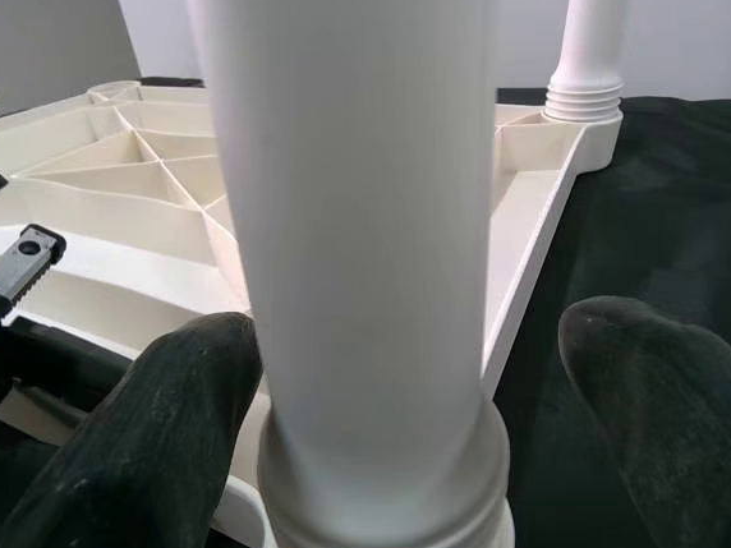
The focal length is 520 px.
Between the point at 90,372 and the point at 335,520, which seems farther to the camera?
the point at 90,372

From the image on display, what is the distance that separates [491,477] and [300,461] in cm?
3.3

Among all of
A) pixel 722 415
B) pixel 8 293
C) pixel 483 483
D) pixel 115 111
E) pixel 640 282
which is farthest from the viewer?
pixel 115 111

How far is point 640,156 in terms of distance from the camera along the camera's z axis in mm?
401

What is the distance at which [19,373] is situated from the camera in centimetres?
15.6

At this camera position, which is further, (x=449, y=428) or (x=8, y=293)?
(x=8, y=293)

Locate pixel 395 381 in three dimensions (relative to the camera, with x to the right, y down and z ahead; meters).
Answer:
(0.004, 0.014, 0.065)

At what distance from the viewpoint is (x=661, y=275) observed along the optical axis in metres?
0.26

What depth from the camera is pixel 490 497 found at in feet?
0.28

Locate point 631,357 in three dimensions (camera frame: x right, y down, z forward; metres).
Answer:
(0.041, 0.013, 0.077)

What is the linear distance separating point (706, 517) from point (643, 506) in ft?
0.05

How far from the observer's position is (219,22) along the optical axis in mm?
50

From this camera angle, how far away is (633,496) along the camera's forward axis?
7.9 centimetres

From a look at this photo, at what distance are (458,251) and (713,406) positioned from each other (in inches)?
1.44

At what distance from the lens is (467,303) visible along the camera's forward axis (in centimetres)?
6.6

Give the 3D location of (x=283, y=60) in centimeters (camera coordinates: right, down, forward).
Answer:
(-0.8, -2.0, 4.8)

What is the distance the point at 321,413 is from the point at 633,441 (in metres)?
0.05

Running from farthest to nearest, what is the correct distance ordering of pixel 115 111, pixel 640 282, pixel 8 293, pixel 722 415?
1. pixel 115 111
2. pixel 640 282
3. pixel 8 293
4. pixel 722 415

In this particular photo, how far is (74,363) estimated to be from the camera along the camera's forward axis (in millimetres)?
155

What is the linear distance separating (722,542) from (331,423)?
49 mm

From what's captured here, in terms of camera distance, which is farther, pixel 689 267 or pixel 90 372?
pixel 689 267

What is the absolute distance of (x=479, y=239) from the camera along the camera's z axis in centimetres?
6.4
